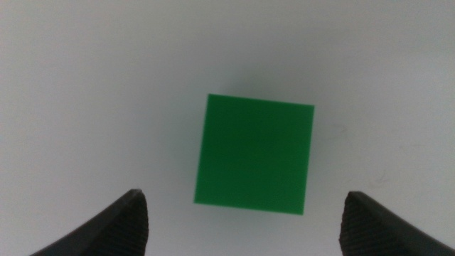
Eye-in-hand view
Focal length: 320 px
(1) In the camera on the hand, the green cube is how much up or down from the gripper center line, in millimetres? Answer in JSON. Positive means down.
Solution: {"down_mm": -1}
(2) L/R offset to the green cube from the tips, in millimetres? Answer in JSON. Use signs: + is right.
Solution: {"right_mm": 4}
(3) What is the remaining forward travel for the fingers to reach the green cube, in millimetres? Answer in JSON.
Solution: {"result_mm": 28}
